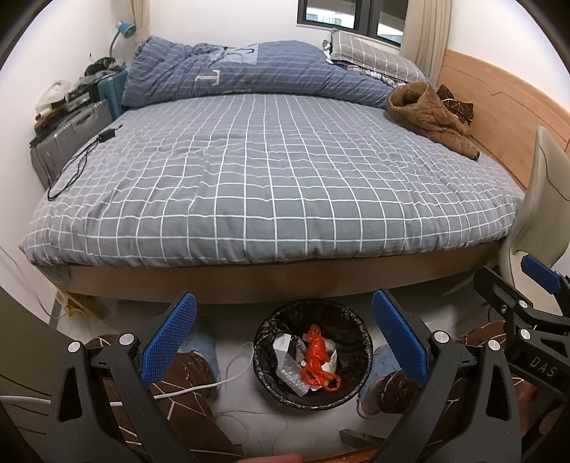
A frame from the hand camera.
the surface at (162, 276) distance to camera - 40.4 cm
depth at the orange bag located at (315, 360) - 51.0 cm
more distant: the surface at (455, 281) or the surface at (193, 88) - The surface at (193, 88)
